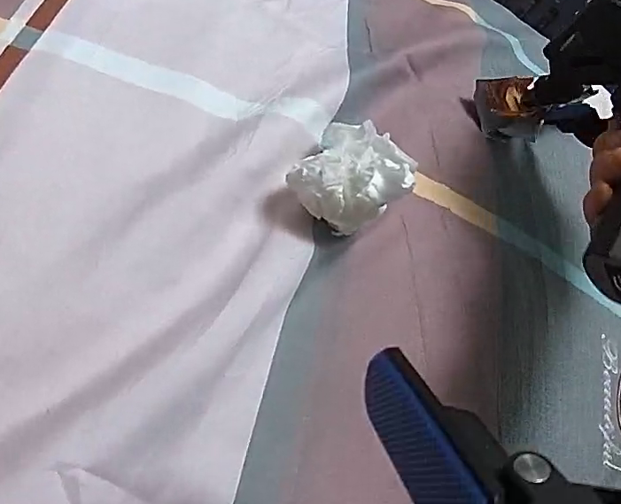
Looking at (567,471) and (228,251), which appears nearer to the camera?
(228,251)

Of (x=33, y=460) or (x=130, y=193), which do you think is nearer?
(x=33, y=460)

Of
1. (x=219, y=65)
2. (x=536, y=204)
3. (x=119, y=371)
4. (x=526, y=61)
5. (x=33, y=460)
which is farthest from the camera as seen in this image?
(x=526, y=61)

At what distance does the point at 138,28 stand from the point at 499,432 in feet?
0.849

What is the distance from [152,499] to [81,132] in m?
0.138

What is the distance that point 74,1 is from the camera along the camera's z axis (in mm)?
219

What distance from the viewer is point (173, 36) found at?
0.786 ft

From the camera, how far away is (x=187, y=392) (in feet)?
0.570

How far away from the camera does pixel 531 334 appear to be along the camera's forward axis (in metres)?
0.288

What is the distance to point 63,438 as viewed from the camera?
0.140m

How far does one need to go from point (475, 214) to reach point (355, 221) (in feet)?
0.359

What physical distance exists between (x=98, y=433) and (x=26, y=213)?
0.081 meters

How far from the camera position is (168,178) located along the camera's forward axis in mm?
205

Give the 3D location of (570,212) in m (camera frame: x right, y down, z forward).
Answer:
(0.196, -0.024, 0.370)

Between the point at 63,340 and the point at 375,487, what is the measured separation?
12.9 centimetres

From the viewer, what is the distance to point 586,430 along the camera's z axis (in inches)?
11.20

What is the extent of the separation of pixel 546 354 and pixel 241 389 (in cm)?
19.0

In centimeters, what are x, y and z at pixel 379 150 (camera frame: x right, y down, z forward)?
(3.0, -4.2, 22.9)

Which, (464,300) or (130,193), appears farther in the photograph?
(464,300)

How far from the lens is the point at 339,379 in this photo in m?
0.210

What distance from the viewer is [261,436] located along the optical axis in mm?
183

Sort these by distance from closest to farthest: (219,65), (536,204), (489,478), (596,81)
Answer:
1. (489,478)
2. (219,65)
3. (596,81)
4. (536,204)

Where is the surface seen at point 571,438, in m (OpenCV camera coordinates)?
(0.156, 0.106, 0.275)
